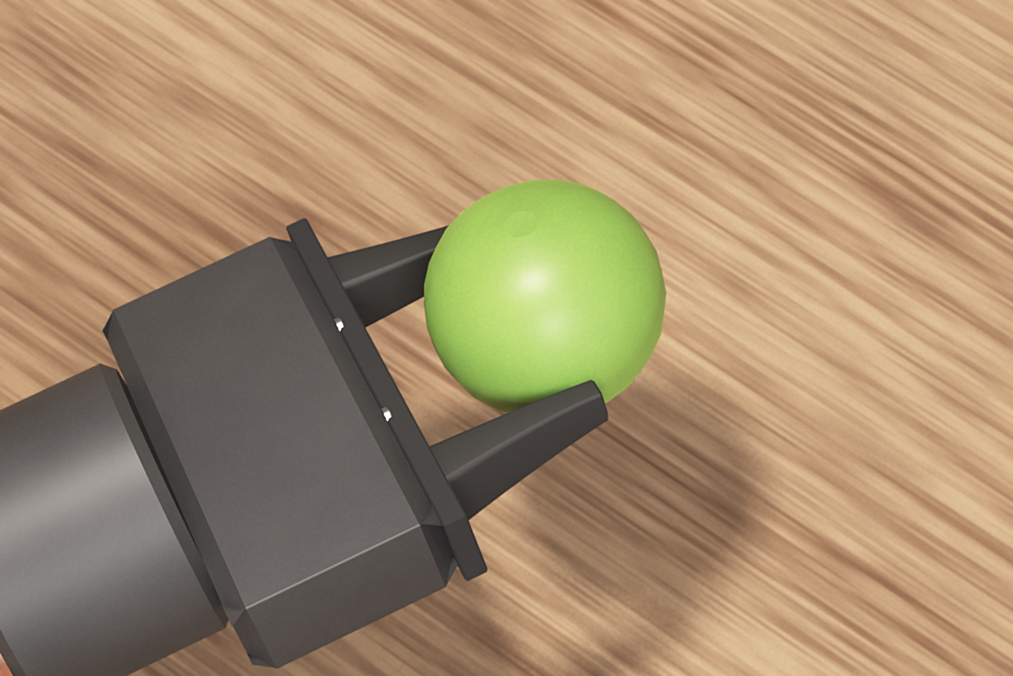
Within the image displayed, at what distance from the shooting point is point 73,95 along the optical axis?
2.706 ft

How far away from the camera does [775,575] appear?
0.762 m

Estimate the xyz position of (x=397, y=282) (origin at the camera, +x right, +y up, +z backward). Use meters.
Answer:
(-0.028, 0.014, -0.688)

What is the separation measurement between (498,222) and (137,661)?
0.137 m

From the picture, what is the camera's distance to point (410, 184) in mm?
807

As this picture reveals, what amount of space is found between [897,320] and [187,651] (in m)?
0.226

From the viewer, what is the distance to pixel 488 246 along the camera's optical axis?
647mm

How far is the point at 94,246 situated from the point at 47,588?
0.204m

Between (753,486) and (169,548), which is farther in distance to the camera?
(753,486)

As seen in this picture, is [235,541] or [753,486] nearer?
[235,541]

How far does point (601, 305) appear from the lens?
0.642 m

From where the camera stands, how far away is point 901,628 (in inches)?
29.69

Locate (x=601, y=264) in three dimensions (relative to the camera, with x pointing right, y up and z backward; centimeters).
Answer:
(2.3, 1.8, -64.3)

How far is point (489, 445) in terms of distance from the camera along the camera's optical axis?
63.8cm

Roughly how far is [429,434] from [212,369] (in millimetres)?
127

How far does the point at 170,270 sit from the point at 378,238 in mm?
63

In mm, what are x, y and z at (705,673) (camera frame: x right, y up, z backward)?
(56, -94, -754)

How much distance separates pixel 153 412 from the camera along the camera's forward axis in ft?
2.181

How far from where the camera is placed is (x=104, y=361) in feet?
2.614

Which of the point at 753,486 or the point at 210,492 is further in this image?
the point at 753,486

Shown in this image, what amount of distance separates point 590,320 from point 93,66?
0.820ft
